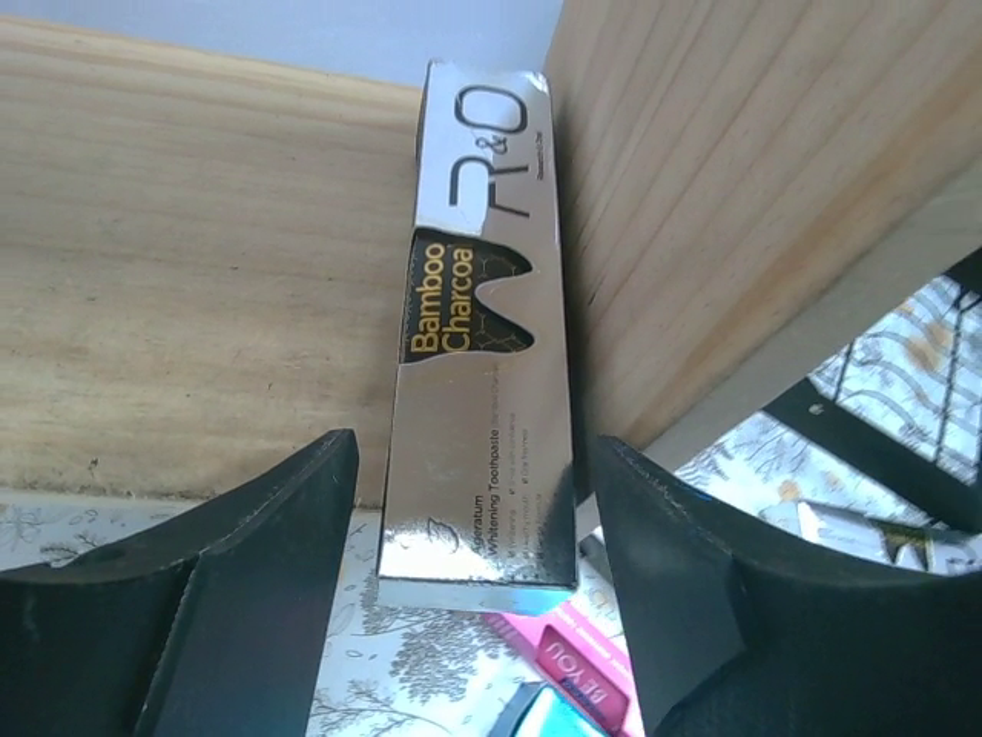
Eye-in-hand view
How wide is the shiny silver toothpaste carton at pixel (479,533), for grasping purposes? roughly 4.4 centimetres
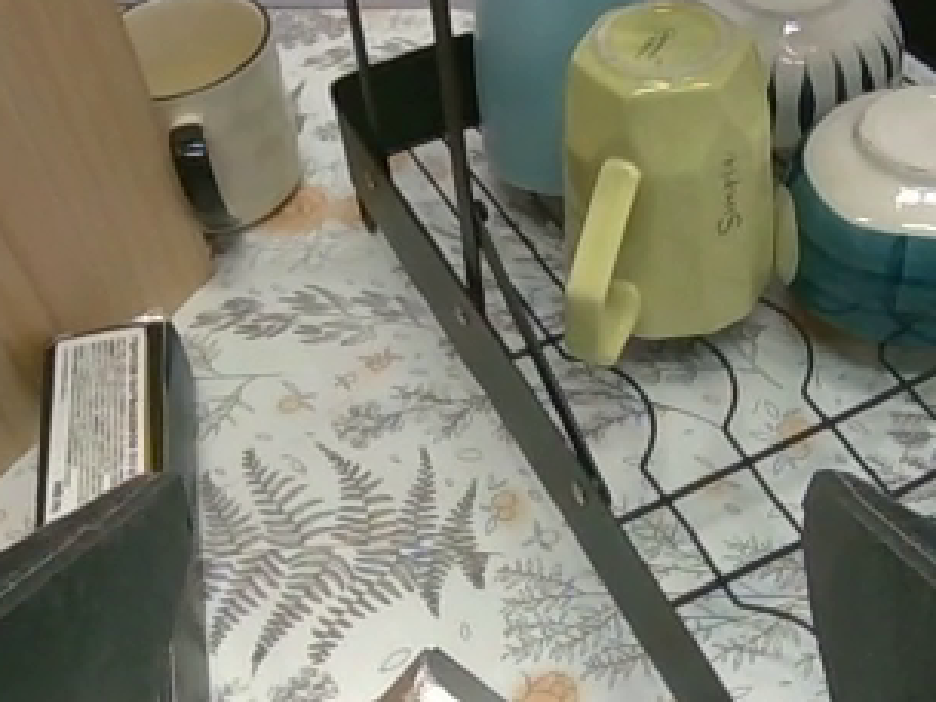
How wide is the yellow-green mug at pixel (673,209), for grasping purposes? roughly 7.6 centimetres
